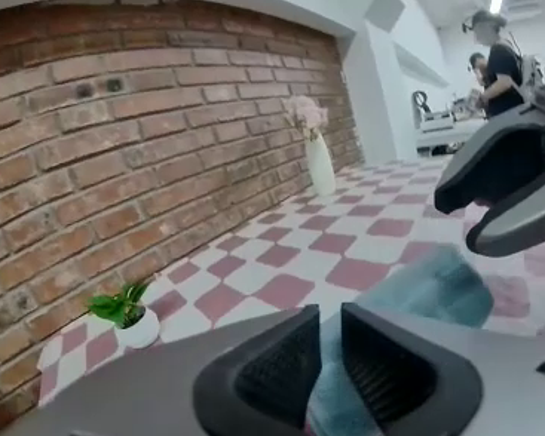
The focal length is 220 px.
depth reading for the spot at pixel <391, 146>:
103cm
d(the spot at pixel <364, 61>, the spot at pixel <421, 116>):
159cm
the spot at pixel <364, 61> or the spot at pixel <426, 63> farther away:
The spot at pixel <426, 63>
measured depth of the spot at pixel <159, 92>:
51cm
